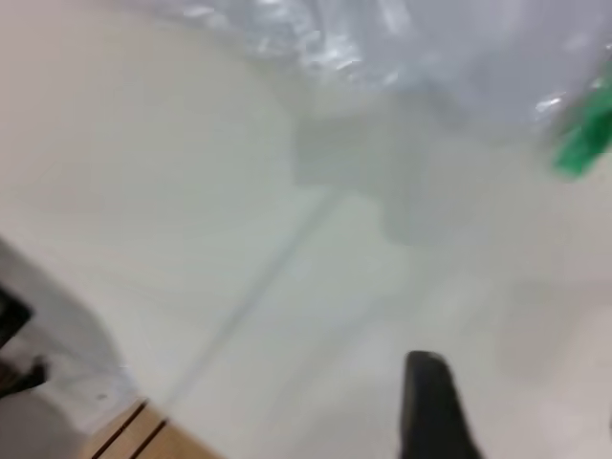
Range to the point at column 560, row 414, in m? approx. 0.237 metres
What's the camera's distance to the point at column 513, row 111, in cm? approx. 17.3 centimetres
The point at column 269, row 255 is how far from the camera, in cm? approx. 21.4 centimetres
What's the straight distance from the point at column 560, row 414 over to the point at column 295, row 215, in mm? approx. 137 millimetres
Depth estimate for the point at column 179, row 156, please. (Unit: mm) approx. 197 millimetres
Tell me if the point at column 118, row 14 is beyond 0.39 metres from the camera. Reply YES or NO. NO
